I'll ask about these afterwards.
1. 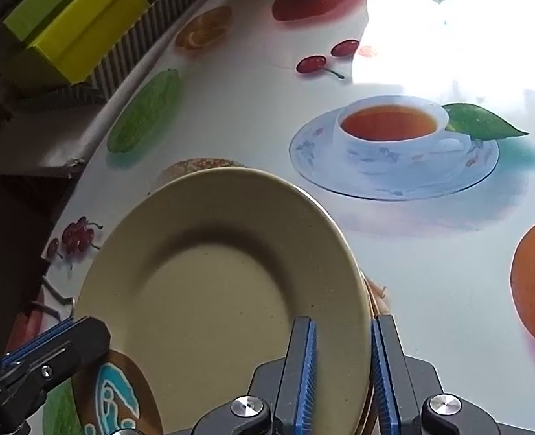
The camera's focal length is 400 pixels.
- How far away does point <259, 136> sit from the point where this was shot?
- Maybe 23.7 cm.
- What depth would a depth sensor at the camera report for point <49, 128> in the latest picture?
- I'd estimate 45.9 cm.
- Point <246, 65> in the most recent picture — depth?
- I'd say 28.7 cm.
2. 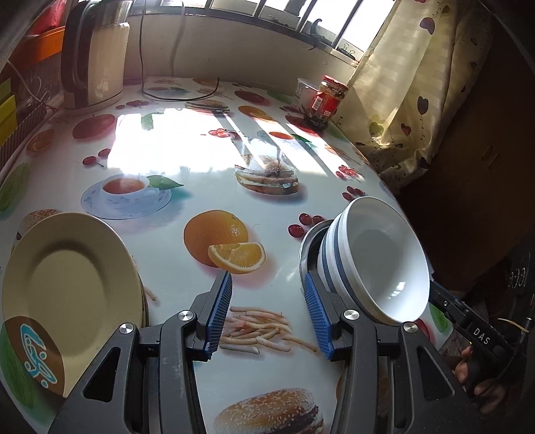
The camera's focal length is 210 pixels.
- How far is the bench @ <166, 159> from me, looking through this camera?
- Around 23.1 cm.
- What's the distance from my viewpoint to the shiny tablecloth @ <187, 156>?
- Close to 24.6 cm.
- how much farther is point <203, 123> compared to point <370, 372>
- Depth difference is 26.1 cm.
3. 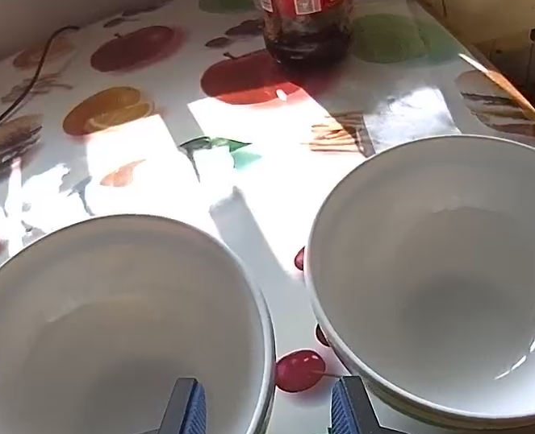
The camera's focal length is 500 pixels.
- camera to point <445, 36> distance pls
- 35.6 cm.
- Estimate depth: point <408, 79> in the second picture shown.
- About 38.3 cm.
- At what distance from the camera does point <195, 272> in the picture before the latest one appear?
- Point <195, 272> in the picture before the latest one sits about 16.7 cm away.
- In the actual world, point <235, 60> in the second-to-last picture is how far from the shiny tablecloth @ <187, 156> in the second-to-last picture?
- Roughly 43.8 cm in a straight line.
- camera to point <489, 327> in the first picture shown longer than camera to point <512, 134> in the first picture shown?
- no
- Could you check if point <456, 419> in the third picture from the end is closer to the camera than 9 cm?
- yes
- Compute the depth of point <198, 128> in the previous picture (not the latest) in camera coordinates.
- Estimated at 29.3 cm.
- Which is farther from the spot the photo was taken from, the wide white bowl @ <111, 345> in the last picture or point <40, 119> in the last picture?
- point <40, 119> in the last picture
